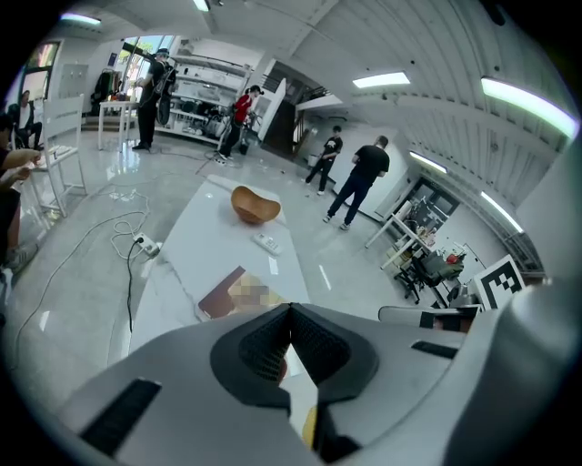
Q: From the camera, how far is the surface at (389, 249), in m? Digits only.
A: 2.77
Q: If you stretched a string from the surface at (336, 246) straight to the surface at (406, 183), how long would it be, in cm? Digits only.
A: 465
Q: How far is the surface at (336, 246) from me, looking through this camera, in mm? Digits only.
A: 1801
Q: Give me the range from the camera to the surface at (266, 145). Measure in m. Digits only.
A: 4.78
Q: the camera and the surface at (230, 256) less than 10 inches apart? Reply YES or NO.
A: NO.
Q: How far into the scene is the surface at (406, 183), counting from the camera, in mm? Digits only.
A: 3962
